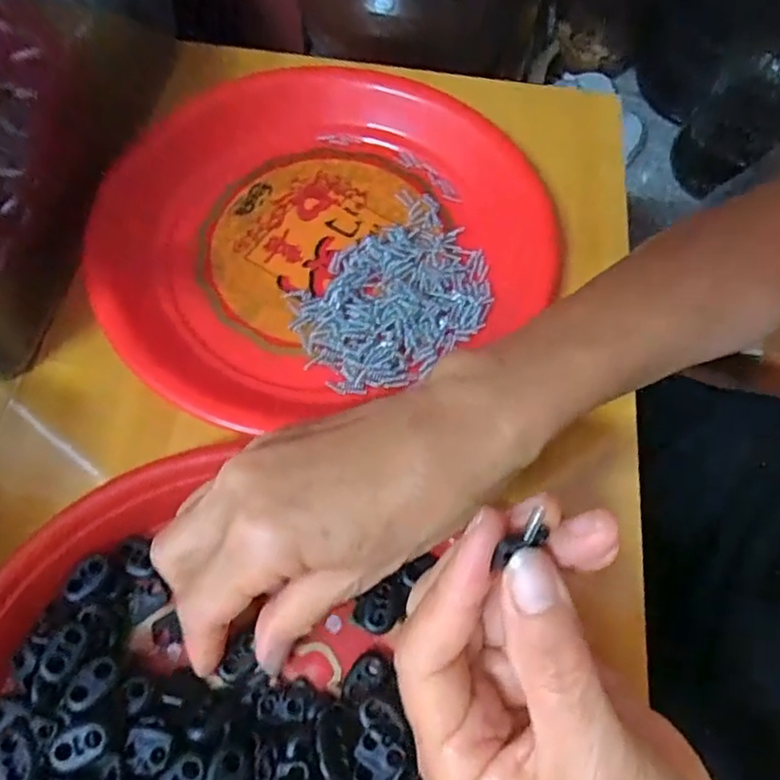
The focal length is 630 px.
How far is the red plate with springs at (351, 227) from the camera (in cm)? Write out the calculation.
Endpoints: (83, 248), (561, 248)
Actual size ~ 25.5 cm
Size in pixels = 561 - 83 = 478 px
Distance from the camera = focal length * actual size / size in pixels = 630 * 25.5 / 478 = 33.6 cm
